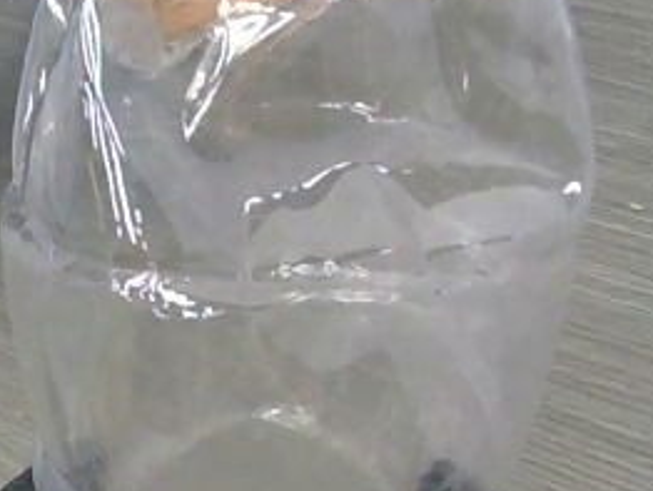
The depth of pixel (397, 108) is 10.2 centimeters.
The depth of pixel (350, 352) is 9.6 centimeters.
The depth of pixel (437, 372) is 10.0 centimeters.
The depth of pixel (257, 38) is 9.8 centimeters.
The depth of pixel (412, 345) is 9.8 centimeters.
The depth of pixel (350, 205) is 9.8 centimeters.
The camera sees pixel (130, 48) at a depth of 9.5 centimeters.
